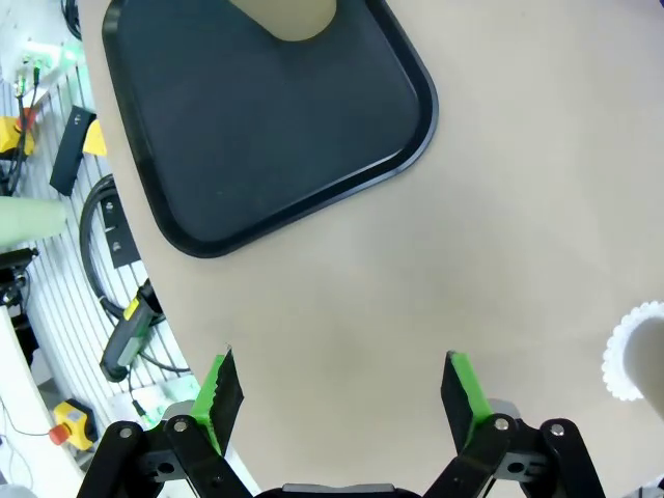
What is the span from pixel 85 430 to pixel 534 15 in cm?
90.5

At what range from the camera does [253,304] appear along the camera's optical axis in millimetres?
326

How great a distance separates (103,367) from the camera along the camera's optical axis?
0.50 m

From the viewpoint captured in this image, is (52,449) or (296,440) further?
(52,449)

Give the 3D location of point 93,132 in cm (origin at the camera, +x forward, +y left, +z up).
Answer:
(48.4, 38.7, 20.0)

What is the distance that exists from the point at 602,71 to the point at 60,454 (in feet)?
3.38

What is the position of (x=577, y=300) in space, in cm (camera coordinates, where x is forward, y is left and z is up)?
(26.7, -19.8, -3.4)

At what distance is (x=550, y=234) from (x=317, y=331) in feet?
0.68

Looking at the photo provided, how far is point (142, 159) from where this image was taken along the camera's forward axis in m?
0.32

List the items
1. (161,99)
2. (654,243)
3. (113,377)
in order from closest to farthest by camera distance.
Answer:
(654,243) → (161,99) → (113,377)

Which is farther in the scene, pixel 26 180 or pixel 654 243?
pixel 26 180

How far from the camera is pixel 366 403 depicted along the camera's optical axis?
318 millimetres

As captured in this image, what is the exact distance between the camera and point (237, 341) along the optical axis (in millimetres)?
335

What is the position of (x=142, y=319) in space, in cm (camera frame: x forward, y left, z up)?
(48.3, 27.9, -8.6)

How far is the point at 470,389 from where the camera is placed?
0.10m

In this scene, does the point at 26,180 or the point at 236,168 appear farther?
the point at 26,180

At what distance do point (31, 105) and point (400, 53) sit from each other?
2.211ft

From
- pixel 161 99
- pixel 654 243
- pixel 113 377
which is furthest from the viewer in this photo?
pixel 113 377

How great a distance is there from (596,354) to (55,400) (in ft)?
3.10

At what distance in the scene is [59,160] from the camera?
51.0 cm

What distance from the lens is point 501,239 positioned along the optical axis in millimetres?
275

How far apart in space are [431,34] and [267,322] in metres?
0.28

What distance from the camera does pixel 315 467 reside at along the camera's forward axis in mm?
339
